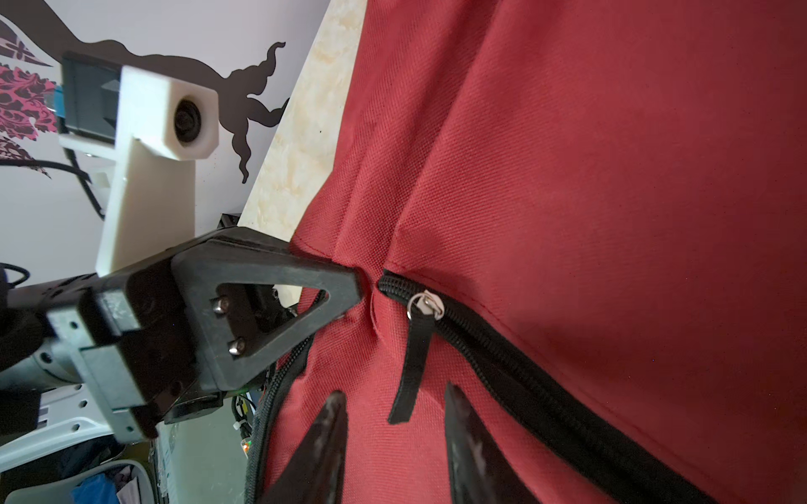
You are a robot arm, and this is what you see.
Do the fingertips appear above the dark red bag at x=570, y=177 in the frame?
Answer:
no
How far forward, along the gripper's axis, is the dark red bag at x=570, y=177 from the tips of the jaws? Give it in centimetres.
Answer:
4.6 cm
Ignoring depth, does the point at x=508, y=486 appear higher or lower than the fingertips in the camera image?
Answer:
lower
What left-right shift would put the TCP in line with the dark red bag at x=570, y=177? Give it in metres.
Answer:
0.067 m to the right
